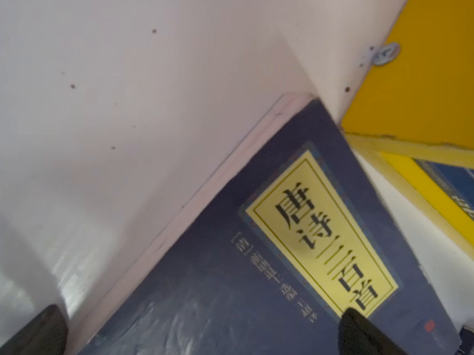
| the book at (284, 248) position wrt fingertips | 1.3 inches right, 0.3 inches up, 0.8 inches forward |
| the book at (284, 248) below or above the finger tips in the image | above |
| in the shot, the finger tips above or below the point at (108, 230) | below |
